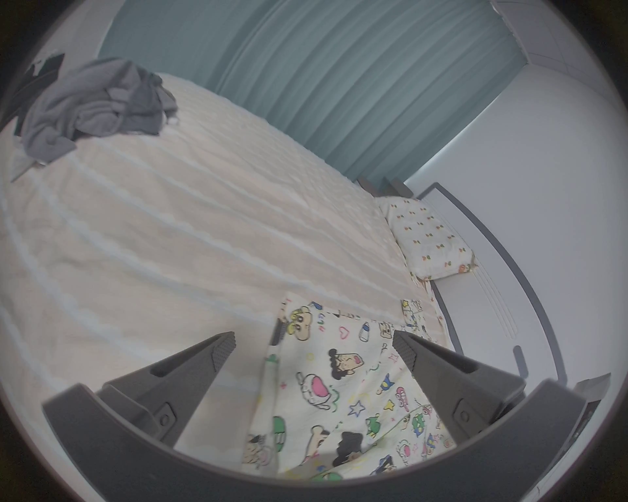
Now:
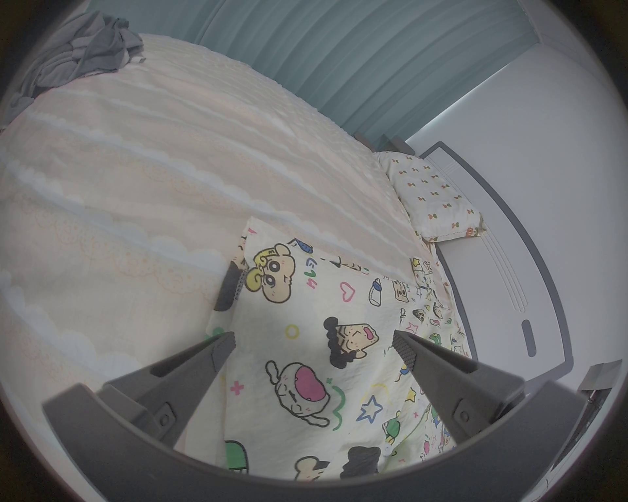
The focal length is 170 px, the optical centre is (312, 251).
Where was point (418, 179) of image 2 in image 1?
[414, 222]
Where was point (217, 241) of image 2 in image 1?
[269, 306]
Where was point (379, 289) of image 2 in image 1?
[367, 330]
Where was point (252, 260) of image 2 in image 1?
[289, 317]
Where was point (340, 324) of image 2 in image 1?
[338, 353]
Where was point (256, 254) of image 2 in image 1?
[291, 313]
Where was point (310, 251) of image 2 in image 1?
[320, 308]
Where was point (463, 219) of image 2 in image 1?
[455, 257]
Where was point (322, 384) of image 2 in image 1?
[326, 388]
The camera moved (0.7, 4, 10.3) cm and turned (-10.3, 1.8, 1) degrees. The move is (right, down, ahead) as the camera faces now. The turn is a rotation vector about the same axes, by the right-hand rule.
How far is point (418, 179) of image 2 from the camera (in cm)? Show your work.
Match in image 1: (414, 222)
Lens distortion: too large to triangulate
Depth ≈ 75.7 cm
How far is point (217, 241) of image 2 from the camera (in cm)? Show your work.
Match in image 1: (269, 306)
Lens distortion: too large to triangulate
Depth ≈ 11.0 cm
